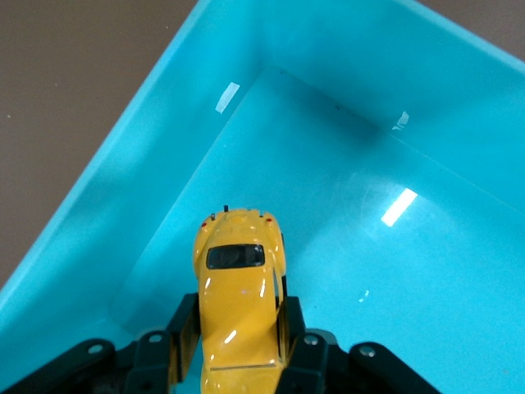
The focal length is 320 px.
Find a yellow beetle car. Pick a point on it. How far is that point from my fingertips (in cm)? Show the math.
Where the fingertips would meet: pixel (243, 313), depth: about 16.4 cm
Yellow beetle car: pixel (239, 263), depth: about 14.6 cm
Ahead = object depth - fingertip depth = 14.6 - 16.4 = -1.8 cm
Right of the fingertips: about 0.0 cm
Down from the fingertips: about -3.0 cm
Straight-line distance = sqrt(ahead^2 + right^2 + down^2) = sqrt((-1.8)^2 + 0.0^2 + (-3.0)^2) = 3.5 cm
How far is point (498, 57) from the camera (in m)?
0.133
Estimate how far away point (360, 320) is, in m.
0.216
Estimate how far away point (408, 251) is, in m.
0.220
